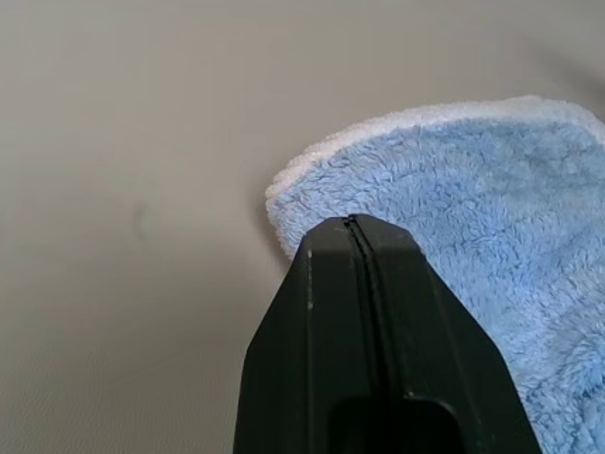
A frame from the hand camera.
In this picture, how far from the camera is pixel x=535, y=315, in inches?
6.2 inches.
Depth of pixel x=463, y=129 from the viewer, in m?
0.174 meters.
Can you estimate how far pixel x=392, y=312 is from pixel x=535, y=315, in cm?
10.6 centimeters.
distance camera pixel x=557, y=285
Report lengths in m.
0.163 meters.
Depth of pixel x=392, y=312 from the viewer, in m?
0.067 meters.
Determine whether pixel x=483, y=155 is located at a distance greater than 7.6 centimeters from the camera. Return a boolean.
True
